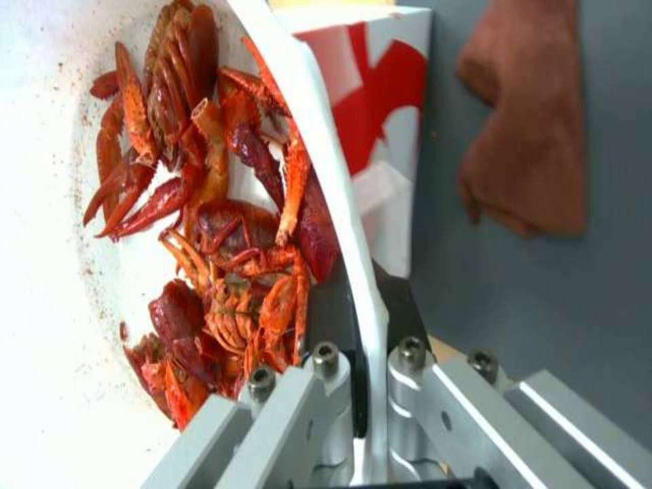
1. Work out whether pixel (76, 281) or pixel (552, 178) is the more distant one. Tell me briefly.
I think pixel (552, 178).
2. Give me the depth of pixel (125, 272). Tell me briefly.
Approximately 195 mm.
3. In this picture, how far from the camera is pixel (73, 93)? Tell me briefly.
Maybe 165 mm.
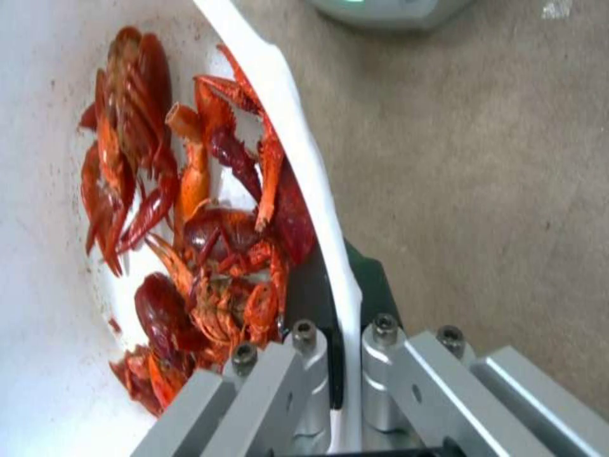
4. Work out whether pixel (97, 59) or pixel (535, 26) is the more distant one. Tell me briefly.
I think pixel (535, 26).
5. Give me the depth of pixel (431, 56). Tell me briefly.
Approximately 654 mm.
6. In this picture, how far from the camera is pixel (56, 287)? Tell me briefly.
Maybe 189 mm.
